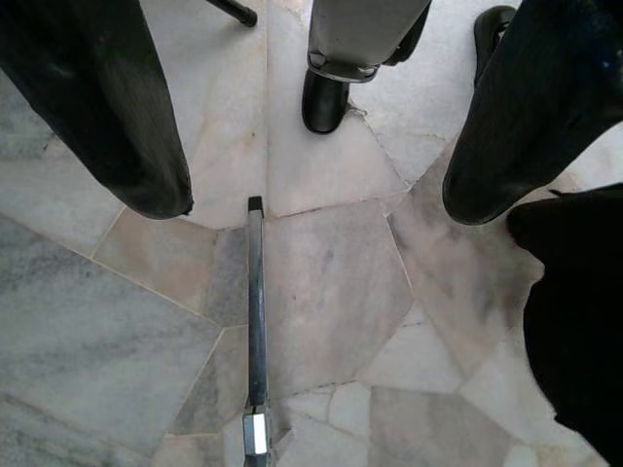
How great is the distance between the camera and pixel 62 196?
618 millimetres

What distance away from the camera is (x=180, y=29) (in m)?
0.589

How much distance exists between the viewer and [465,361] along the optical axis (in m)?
0.691

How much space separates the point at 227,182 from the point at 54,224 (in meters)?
0.289

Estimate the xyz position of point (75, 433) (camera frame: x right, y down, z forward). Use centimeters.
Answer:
(-41.4, 33.8, 67.7)

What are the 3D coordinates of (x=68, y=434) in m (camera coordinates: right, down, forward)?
(-0.426, 0.339, 0.677)

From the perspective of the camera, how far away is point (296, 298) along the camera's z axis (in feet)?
2.160

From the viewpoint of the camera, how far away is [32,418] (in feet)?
2.195

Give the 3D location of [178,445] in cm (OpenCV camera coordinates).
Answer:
(-23.6, 36.3, 68.6)

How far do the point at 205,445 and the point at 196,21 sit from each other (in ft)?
2.316

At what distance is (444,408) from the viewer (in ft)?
2.303

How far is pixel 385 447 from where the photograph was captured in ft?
2.317

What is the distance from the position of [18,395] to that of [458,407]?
2.530 ft

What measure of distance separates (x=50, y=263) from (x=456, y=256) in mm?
676

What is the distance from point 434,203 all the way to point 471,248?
102 millimetres

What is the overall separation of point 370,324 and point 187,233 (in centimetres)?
34.4

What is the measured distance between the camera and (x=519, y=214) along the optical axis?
24.69 inches

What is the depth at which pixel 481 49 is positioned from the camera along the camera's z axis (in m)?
0.590
